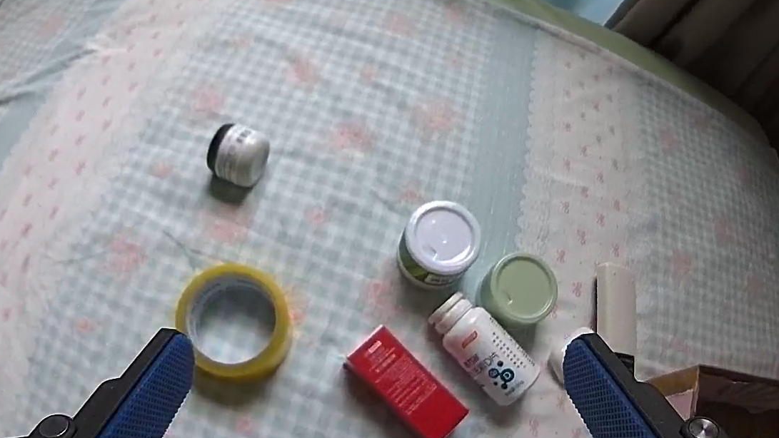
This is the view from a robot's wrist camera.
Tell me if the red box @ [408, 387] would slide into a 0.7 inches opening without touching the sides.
No
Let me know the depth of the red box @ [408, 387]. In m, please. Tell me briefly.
The distance between the lens and the red box @ [408, 387] is 0.324 metres.
